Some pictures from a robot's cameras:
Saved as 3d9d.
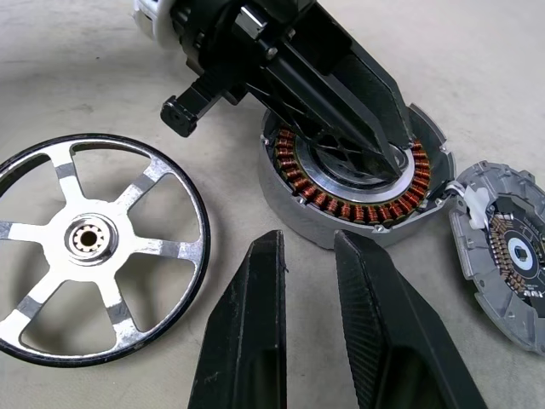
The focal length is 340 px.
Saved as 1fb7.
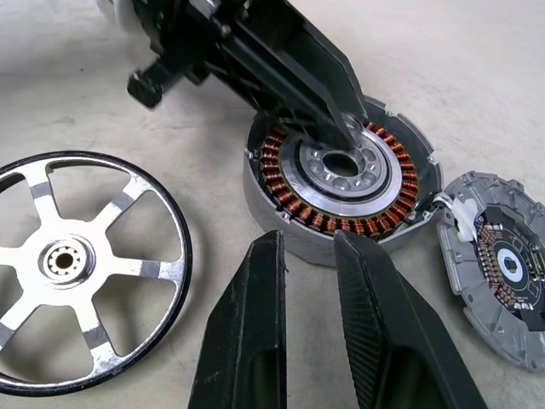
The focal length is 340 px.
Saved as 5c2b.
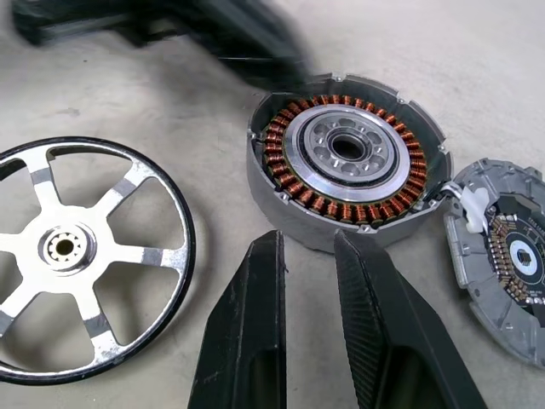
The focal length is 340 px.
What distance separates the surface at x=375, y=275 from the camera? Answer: 0.061 m
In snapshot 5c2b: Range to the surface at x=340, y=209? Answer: 0.090 m
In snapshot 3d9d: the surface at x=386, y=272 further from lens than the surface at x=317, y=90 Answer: no
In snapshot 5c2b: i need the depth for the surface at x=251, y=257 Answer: 0.076 m
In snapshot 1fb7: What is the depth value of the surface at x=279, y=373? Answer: 0.050 m
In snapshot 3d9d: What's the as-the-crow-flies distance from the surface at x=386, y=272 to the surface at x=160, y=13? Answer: 0.099 m
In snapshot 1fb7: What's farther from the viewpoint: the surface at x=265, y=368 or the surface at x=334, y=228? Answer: the surface at x=334, y=228
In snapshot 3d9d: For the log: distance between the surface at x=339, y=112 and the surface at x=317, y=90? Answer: 0.009 m
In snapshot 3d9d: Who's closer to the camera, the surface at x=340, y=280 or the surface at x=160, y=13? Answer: the surface at x=340, y=280
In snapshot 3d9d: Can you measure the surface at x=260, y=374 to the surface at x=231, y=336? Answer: 0.008 m
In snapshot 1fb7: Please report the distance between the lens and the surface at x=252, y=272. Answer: 0.066 m
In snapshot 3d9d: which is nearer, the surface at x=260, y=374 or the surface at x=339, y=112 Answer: the surface at x=260, y=374
